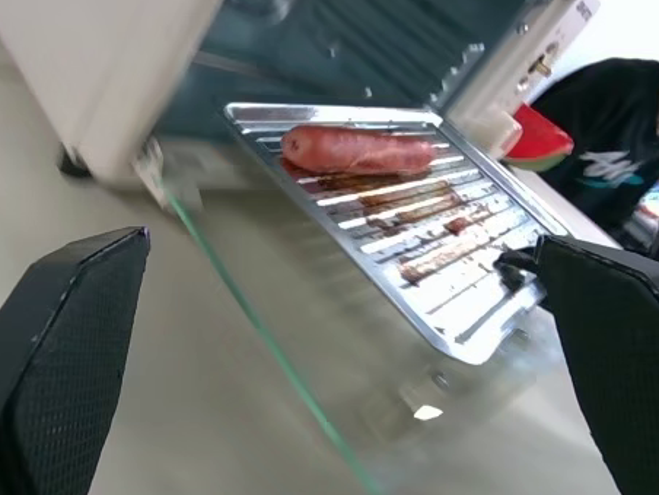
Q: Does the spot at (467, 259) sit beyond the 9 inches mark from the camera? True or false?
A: true
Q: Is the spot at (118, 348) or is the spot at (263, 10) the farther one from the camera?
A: the spot at (263, 10)
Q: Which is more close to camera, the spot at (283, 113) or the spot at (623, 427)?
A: the spot at (623, 427)
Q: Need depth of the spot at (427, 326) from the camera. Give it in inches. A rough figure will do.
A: 9 inches
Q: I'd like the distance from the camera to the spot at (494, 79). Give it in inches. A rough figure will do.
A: 17 inches
